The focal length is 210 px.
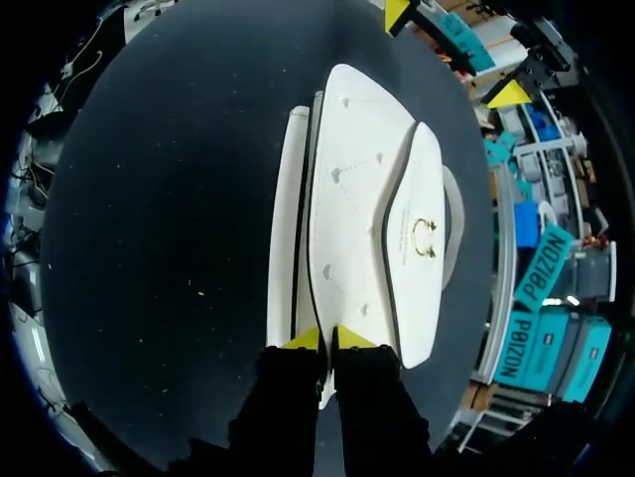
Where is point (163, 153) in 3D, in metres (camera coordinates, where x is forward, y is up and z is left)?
(0.096, 0.061, 0.109)

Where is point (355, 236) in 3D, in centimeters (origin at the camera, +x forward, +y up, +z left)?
(11.1, 0.6, -1.4)

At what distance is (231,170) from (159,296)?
9.4 centimetres

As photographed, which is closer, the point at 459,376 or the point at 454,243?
the point at 454,243

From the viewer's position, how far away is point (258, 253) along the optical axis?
13.1cm

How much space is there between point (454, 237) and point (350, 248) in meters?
0.219

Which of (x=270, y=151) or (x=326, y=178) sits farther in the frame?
(x=270, y=151)

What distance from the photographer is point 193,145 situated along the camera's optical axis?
107 mm

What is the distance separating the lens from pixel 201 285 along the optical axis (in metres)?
0.112

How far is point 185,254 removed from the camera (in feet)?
0.350

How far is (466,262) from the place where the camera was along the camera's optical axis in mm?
287

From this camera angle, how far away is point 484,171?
0.375m

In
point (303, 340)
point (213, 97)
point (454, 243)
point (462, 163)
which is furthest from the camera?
point (462, 163)

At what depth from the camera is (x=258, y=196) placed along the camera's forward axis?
13.1 centimetres

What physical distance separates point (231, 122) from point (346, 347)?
156 millimetres

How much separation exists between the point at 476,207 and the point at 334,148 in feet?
1.164

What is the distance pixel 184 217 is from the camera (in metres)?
0.106

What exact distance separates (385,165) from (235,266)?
4.46 inches

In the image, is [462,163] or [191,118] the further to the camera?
[462,163]

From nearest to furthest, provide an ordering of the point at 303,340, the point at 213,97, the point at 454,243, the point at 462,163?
the point at 303,340
the point at 213,97
the point at 454,243
the point at 462,163

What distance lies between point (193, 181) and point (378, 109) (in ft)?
0.422

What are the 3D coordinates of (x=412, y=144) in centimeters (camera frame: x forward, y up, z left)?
(13.1, 7.4, -6.0)

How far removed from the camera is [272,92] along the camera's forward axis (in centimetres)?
13.3
